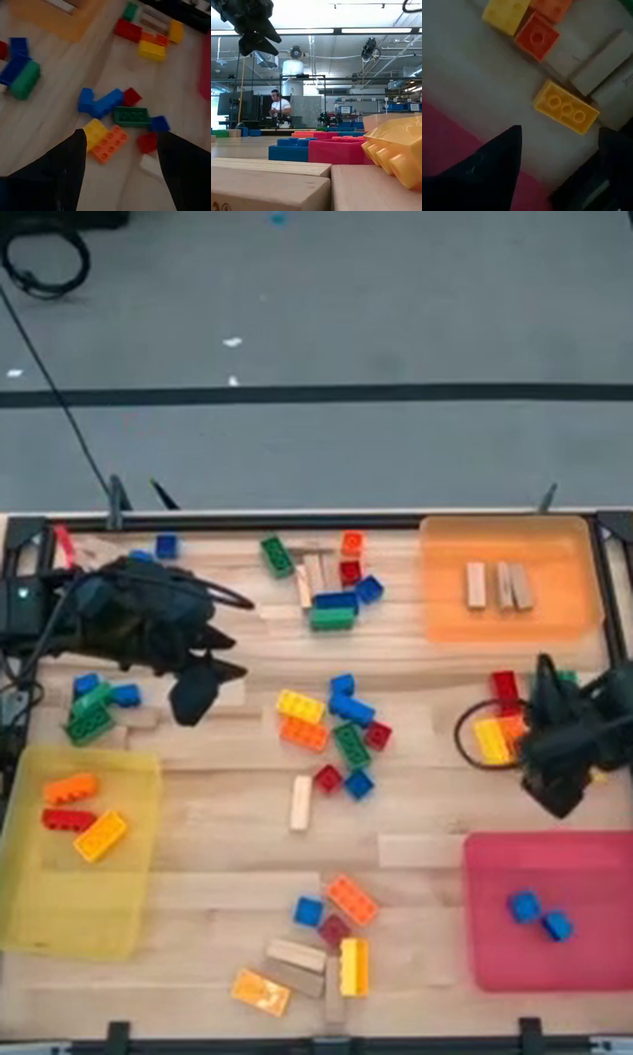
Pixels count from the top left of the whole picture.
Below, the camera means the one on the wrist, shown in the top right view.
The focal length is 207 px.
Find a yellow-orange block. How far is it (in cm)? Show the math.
Pixel: (566, 107)
Opposite edges: (538, 92), (590, 125)
Size in pixels = sqrt((590 - 538)^2 + (125 - 92)^2) = 62 px
Real size ≈ 6.7 cm
Depth = focal length * real size / size in pixels = 207 * 6.7 / 62 = 22.4 cm
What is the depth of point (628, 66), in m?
0.216
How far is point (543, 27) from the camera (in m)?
0.189
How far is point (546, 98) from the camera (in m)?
0.212
